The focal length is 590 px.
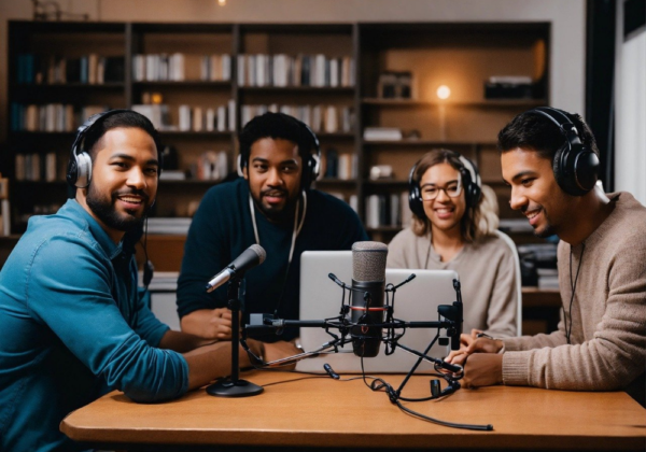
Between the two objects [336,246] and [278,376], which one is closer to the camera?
[278,376]

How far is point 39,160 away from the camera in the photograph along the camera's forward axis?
471 centimetres

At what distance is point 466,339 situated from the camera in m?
1.46

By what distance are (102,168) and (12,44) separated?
13.0 feet

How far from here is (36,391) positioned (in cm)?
129

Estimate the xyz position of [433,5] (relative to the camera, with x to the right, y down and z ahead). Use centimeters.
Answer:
(90, -180, 482)

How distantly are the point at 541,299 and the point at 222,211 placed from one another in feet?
6.63

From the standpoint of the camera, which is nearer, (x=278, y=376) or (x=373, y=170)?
(x=278, y=376)

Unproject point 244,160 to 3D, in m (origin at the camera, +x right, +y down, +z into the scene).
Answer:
(-0.27, -0.23, 2.07)

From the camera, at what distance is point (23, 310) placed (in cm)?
128

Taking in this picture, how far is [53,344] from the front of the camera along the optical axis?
4.31 ft

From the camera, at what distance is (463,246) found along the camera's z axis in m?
2.18

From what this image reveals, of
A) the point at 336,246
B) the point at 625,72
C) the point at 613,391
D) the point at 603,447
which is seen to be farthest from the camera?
the point at 625,72

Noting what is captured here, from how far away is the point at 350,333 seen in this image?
1267mm

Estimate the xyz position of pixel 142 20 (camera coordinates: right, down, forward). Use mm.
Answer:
(-1447, -1646, 4746)

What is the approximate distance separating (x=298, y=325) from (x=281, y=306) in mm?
744

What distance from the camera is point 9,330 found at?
4.19 ft

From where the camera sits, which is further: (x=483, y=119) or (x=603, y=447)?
(x=483, y=119)

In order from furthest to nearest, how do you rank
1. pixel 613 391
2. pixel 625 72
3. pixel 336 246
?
1. pixel 625 72
2. pixel 336 246
3. pixel 613 391

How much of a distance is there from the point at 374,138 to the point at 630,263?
3422 mm

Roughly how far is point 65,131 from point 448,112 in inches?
121

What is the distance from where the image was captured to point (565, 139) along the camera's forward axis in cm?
141

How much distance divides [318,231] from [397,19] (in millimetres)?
3275
